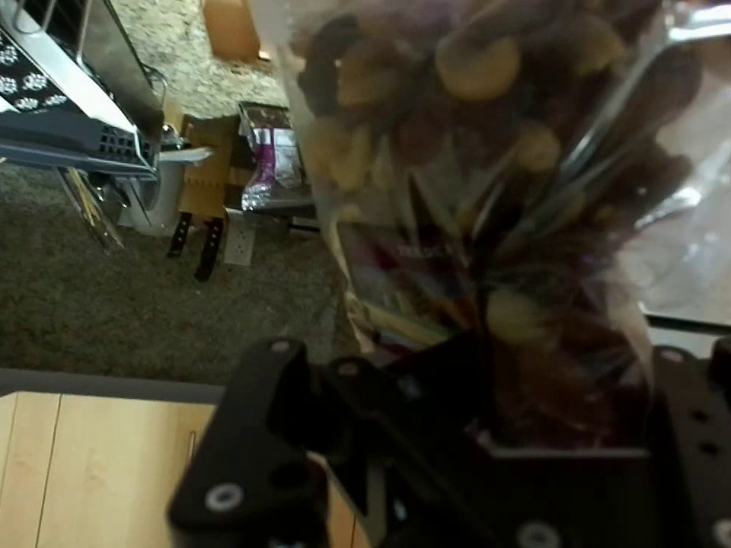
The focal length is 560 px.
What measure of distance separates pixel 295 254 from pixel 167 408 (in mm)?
544

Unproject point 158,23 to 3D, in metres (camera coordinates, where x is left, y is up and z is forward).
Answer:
(0.388, 0.472, 1.084)

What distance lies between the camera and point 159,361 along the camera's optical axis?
58.79 inches

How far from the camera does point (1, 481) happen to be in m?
1.11

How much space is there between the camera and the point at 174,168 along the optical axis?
1256mm

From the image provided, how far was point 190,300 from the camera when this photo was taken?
1517 mm

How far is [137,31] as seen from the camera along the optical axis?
1108mm

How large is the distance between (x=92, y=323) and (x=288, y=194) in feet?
2.46

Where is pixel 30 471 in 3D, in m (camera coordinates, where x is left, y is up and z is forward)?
(0.646, -0.382, 1.124)

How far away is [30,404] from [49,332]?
0.40 metres

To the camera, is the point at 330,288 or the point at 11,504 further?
the point at 330,288

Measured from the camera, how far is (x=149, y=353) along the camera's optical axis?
149.4cm

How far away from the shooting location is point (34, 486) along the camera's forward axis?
1120mm

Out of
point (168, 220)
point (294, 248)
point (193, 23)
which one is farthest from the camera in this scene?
point (294, 248)

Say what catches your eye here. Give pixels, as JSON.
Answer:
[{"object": "plastic bag", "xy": [475, 137]}]

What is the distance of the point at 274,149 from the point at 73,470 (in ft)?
2.43

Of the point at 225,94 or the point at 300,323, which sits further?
the point at 300,323

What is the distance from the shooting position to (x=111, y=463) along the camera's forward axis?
1145mm
